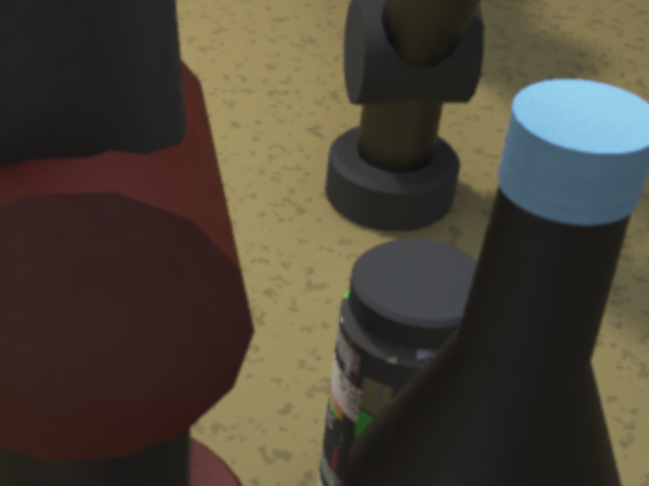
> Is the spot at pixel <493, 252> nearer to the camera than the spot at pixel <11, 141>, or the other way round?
spot at pixel <493, 252>
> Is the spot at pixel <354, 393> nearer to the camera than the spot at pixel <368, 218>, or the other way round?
spot at pixel <354, 393>
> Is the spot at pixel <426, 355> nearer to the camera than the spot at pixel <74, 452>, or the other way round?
spot at pixel <74, 452>
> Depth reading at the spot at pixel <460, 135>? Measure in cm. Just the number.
84.0
